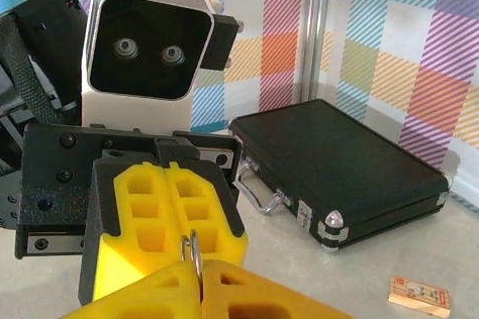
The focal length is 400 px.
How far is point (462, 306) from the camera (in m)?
0.44
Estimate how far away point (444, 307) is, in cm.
42.6
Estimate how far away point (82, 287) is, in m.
0.14
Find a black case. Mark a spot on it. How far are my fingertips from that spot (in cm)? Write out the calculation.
Where the fingertips would meet: at (201, 284), depth ≈ 9.3 cm
Black case: at (352, 186), depth ≈ 52.9 cm
Forward = object depth − fingertip depth = 52.9 − 9.3 = 43.6 cm
Right of the fingertips ≈ 20.8 cm
Down from the fingertips ≈ 3.4 cm
Distance = √(forward² + right² + down²) = √(43.6² + 20.8² + 3.4²) = 48.4 cm
